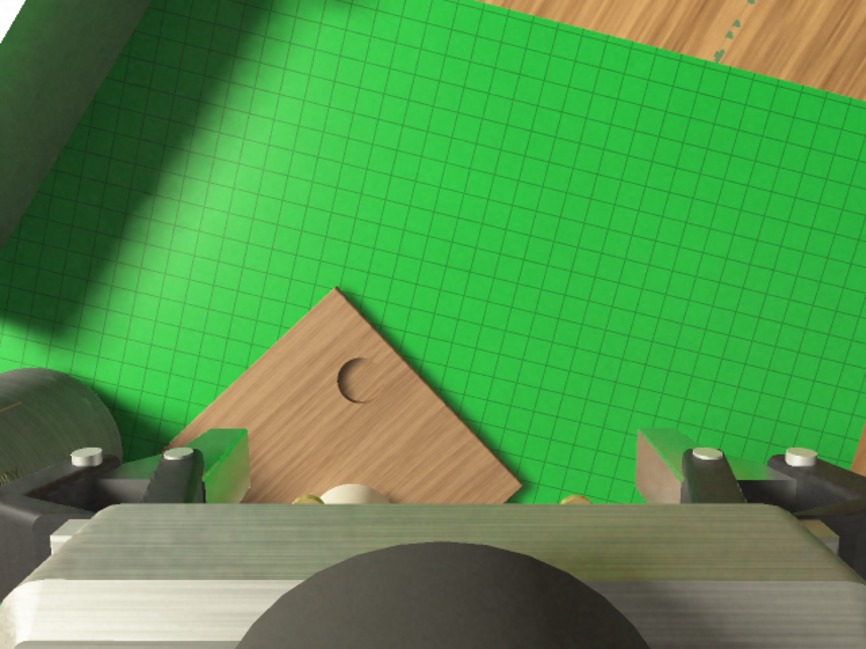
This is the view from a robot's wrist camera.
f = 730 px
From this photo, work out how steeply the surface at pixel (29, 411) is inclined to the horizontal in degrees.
90
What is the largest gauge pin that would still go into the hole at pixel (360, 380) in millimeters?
20
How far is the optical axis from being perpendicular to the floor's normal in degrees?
83
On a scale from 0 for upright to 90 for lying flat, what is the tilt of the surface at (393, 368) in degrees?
90
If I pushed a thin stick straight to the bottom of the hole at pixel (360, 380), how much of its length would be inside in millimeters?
5
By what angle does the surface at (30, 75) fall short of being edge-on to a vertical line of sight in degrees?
0
